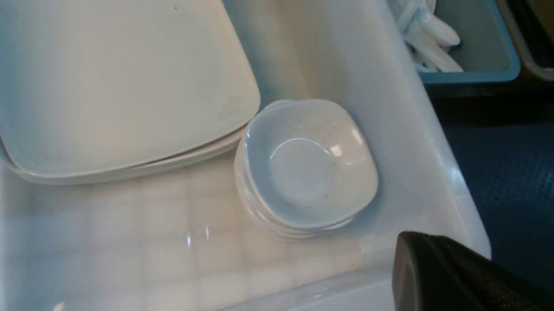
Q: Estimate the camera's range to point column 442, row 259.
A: Approximately 0.098 metres.
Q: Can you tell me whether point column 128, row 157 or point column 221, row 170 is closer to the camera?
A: Point column 128, row 157.
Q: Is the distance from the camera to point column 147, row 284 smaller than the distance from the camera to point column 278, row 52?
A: Yep.
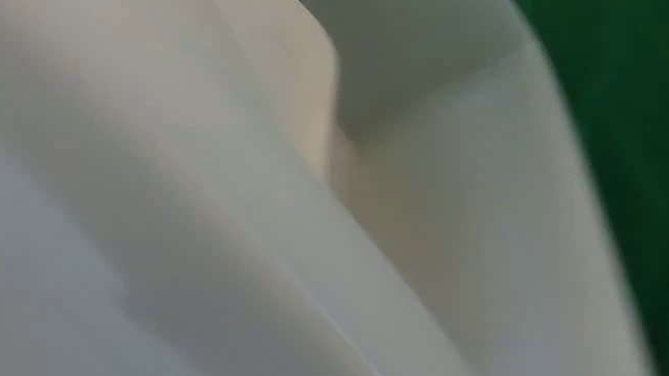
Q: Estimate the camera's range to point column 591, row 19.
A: Approximately 0.626 metres.
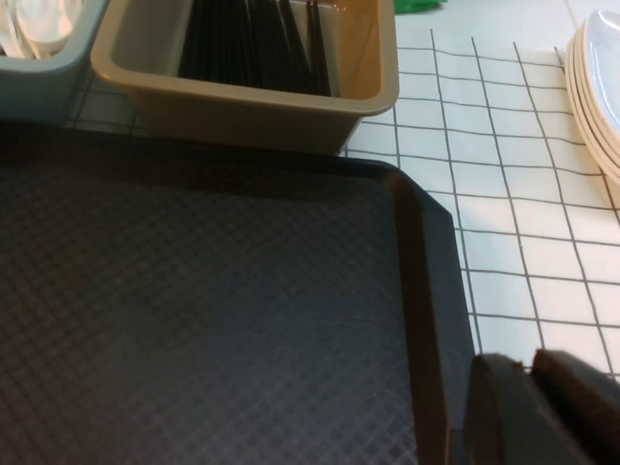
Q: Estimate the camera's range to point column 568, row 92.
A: Approximately 0.598 metres.
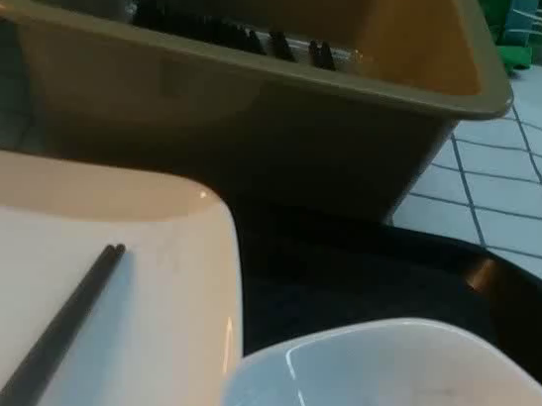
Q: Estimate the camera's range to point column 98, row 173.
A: Approximately 0.389 metres.
